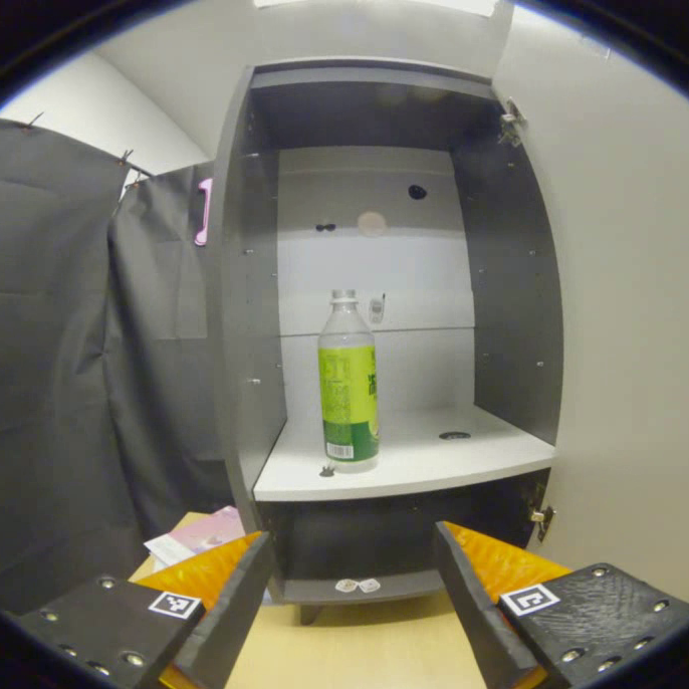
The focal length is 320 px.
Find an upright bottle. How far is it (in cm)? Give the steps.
Pixel: (348, 387)
Opposite edges: (318, 377), (376, 375)
Size in the image = √((376 − 318)² + (377 − 375)²) = 58 px
True size ≈ 6.1 cm
Depth = focal length × true size ÷ size in the image = 320 × 6.1 ÷ 58 = 33.7 cm
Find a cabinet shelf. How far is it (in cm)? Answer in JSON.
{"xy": [423, 467], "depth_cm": 35.1}
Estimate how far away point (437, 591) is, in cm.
34.3
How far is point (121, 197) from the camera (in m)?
0.901
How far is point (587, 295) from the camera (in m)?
0.261
